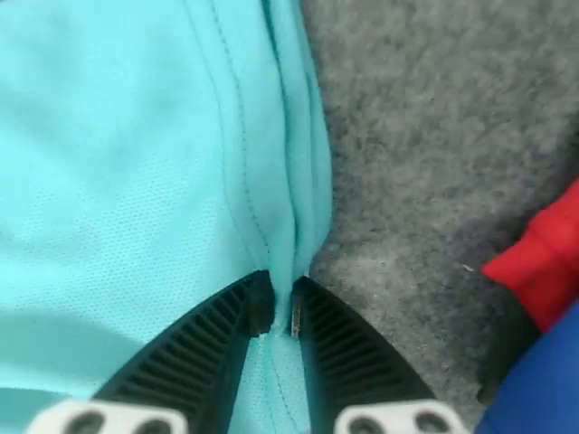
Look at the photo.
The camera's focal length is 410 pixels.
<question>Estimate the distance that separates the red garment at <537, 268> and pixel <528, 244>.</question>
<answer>7 mm</answer>
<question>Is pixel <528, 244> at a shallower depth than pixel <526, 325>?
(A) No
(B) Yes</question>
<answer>B</answer>
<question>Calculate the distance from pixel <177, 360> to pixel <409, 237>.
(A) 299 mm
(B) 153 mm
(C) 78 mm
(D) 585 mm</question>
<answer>C</answer>
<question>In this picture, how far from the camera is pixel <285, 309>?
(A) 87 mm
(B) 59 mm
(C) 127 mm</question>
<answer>C</answer>
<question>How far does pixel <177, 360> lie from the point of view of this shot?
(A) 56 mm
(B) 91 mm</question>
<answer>B</answer>
